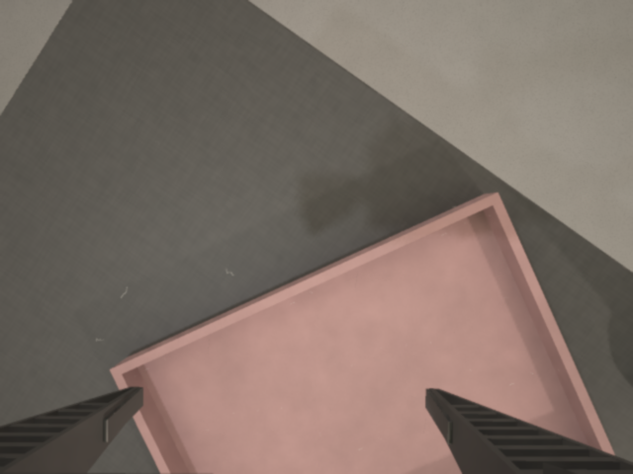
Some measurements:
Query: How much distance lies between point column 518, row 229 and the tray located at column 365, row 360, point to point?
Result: roughly 15.1 cm
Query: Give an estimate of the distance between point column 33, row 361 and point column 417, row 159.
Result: roughly 33.7 cm
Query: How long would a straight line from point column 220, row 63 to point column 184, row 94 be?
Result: roughly 3.5 cm
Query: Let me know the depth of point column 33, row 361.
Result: roughly 31.1 cm
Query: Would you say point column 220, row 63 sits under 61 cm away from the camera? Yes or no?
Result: yes
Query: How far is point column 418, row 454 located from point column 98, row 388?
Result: roughly 25.4 cm
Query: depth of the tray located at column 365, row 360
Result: roughly 30.0 cm
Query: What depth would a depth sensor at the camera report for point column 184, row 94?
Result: roughly 29.6 cm
